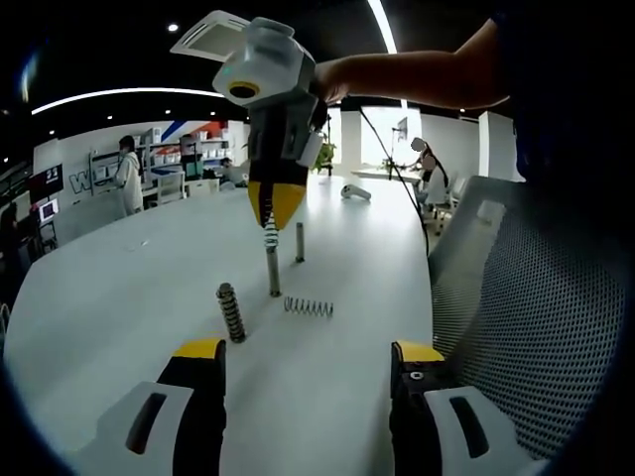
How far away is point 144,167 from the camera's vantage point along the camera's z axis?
11.332 ft

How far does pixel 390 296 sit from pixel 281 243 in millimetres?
229

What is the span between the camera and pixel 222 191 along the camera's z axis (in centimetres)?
116.5

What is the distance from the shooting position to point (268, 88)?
13.4 cm

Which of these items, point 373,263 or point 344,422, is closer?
point 344,422

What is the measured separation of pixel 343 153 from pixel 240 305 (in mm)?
5674

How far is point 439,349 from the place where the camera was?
6.22 inches

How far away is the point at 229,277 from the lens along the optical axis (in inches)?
10.99

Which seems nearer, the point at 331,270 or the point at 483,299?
the point at 483,299

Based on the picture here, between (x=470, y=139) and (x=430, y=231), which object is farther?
(x=470, y=139)

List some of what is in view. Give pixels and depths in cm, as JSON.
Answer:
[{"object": "fitted spring", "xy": [231, 312], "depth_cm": 15.9}]

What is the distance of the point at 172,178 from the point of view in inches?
96.70

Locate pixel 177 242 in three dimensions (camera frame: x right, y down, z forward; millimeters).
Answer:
(-312, -7, 409)

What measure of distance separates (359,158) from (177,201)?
4.926 metres

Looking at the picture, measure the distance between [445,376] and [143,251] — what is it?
20.98 inches

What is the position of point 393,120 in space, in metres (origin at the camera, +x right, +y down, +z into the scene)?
(2.024, -3.173, 4.366)

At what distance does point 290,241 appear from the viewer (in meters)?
0.402

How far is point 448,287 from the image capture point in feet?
0.735
